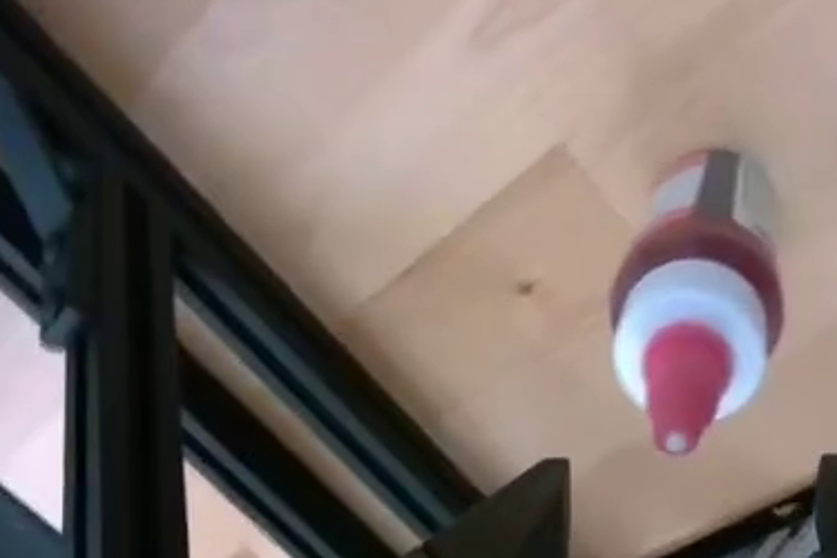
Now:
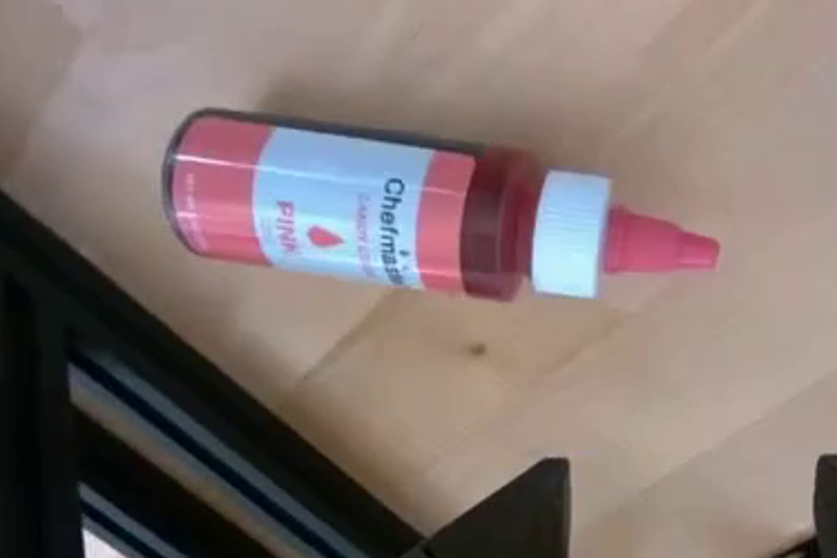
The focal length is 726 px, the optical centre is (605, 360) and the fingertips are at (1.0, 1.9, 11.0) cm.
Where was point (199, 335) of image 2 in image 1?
[278, 258]
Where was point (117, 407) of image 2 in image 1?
[215, 324]
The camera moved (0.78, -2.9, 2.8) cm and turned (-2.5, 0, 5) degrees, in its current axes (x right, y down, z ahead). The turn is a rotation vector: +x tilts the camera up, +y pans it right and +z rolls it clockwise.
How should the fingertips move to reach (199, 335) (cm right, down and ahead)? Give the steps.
Match in image 1: (278, 258)
Lens distortion: small
Without the rotation = (278, 258) rotated by (2.5, 0, -5) degrees = (267, 255)
Disparity in y = 255 - 335 = -80 px
Pixels from centre = 255 - 360 = -105 px
Depth = (focal length * move down - pixels from centre * move ahead) / disparity = (726 * (-2.9) - (-105) * 2.8) / (-80) = (-2105.4 - (-294)) / (-80) = -1811.4 / (-80) = 22.6 cm
Right of the camera = (x - centre x) * depth / focal length = (199 - 605) * 22.6 / 726 = -12.6 cm
Down from the camera = (y - centre y) * depth / focal length = (335 - 360) * 22.6 / 726 = -0.8 cm
Offset = (right, down, depth) - fingertips = (-12.6, -0.8, 22.6) - (1.0, 1.9, 11.0) = (-13.6, -2.7, 11.6) cm
Would closing now pinch that exact spot? no
